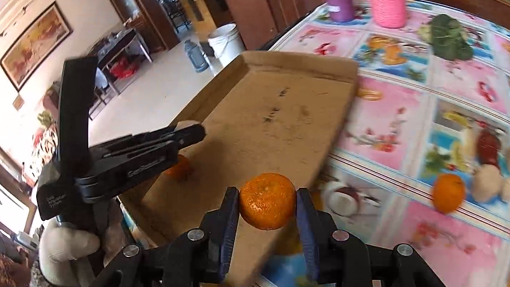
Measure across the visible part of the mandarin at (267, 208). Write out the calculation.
Actual size ≈ 3.2 cm
Opposite edges: (267, 172), (267, 230)
Apparent size = 230 − 172 = 58 px
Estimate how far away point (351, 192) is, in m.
0.189
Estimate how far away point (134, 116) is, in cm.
213.1
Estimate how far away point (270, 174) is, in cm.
12.1
